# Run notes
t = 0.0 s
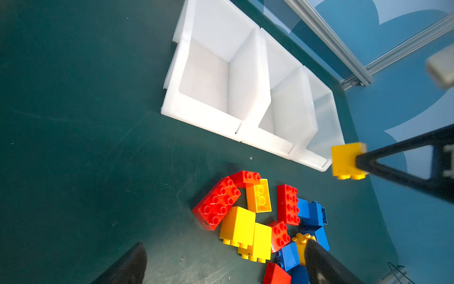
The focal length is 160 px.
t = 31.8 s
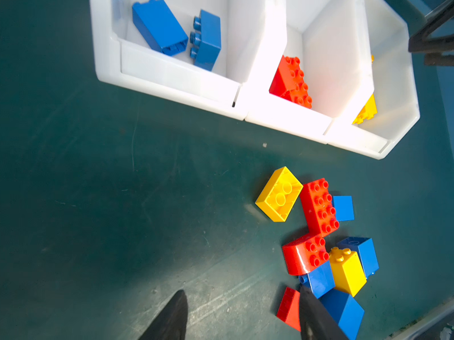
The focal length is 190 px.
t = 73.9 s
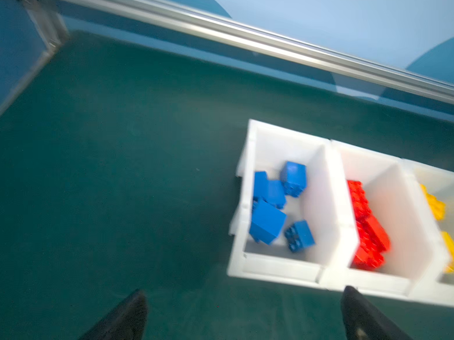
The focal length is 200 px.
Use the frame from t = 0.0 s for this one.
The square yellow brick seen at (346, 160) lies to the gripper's right.
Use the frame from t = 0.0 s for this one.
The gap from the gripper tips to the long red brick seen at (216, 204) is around 10.5 cm.
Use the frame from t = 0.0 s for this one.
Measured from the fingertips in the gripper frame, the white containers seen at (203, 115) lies 2.4 cm left, 3.4 cm up and 13.8 cm forward.
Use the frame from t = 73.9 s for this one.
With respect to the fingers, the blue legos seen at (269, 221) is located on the right.
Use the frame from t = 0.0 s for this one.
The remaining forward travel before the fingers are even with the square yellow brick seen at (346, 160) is 11.1 cm.
